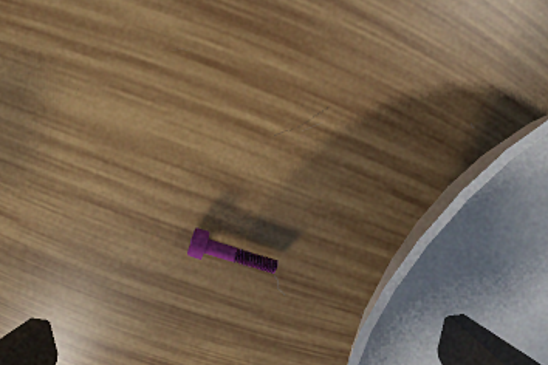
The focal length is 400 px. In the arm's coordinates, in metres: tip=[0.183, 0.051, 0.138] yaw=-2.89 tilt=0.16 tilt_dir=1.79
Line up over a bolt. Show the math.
Bolt: pixel (228, 252)
Going straight down, the gripper lands at: (247, 244)
Error right in the image ≈ -0.006 m
Error up in the image ≈ 0.001 m
Image right, in the arm's axes = (cos(yaw), sin(yaw)) = (cos(-2.89), sin(-2.89)) = (-0.969, -0.249)
Image up, in the arm's axes = (-sin(yaw), cos(yaw)) = (0.249, -0.969)
Move = error right × image right + error up × image up = -0.006 × (-0.969, -0.249) + 0.001 × (0.249, -0.969) = (0.006, 0.001) m
Target = tip + move = (0.183, 0.051) + (0.006, 0.001) = (0.189, 0.052) m
Distance to move = √(0.006² + 0.001²) = 0.006 m
Lined up already (within 0.02 m)? 0.006 < 0.02, so yes
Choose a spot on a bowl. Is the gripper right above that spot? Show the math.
Bowl: pixel (513, 277)
Going straight down, the gripper lands at: (247, 244)
Error right in the image ≈ 0.107 m
Error up in the image ≈ -0.018 m
Image right, in the arm's axes = (cos(yaw), sin(yaw)) = (cos(-2.89), sin(-2.89)) = (-0.969, -0.249)
Image up, in the arm's axes = (-sin(yaw), cos(yaw)) = (0.249, -0.969)
Move = error right × image right + error up × image up = 0.107 × (-0.969, -0.249) + (-0.018) × (0.249, -0.969) = (-0.108, -0.009) m
Target = tip + move = (0.183, 0.051) + (-0.108, -0.009) = (0.075, 0.042) m
Distance to move = √((-0.108)² + (-0.009)²) = 0.108 m
Lined up (within 0.02 m)? 0.108 ≥ 0.02, so no
